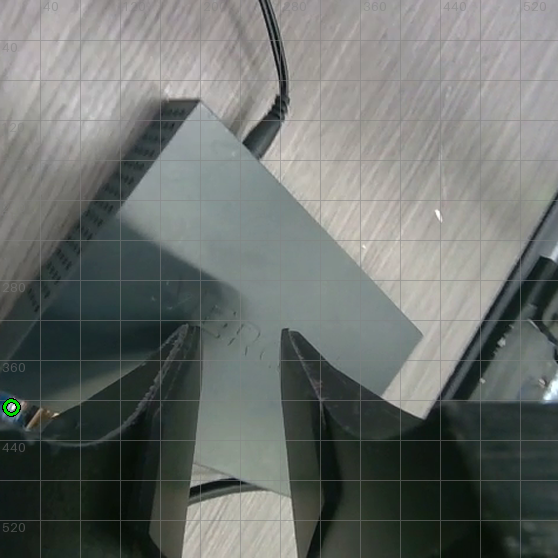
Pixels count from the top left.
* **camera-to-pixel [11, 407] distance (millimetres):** 142
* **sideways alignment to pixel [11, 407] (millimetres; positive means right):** -71
